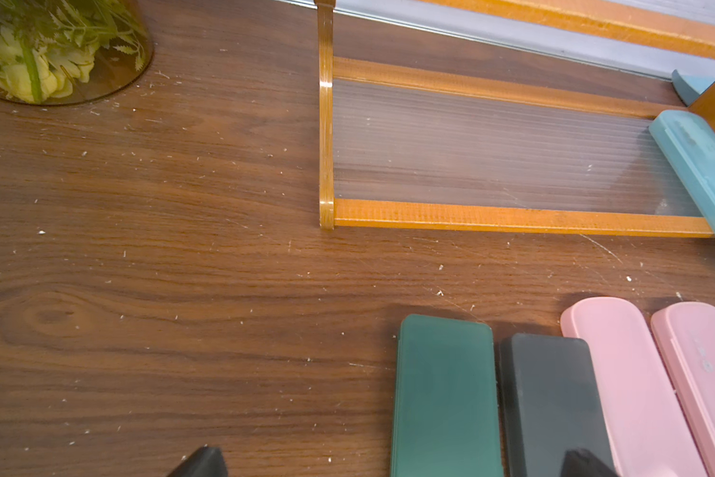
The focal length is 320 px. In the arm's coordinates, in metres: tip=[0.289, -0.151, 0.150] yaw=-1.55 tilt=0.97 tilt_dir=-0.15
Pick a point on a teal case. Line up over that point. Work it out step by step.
Teal case: pixel (445, 468)
Spot straight below the gripper: (355, 454)
Error right in the image ≈ 0.054 m
Error up in the image ≈ -0.007 m
Image right, in the arm's axes = (cos(yaw), sin(yaw)) = (cos(-1.55), sin(-1.55)) = (0.021, -1.000)
Image up, in the arm's axes = (-sin(yaw), cos(yaw)) = (1.000, 0.021)
Move = error right × image right + error up × image up = 0.054 × (0.021, -1.000) + (-0.007) × (1.000, 0.021) = (-0.006, -0.054) m
Goal = tip + move = (0.289, -0.151) + (-0.006, -0.054) = (0.283, -0.205) m
Distance to move = √((-0.006)² + (-0.054)²) = 0.054 m
Already lined up (within 0.02 m)? 0.054 ≥ 0.02, so no
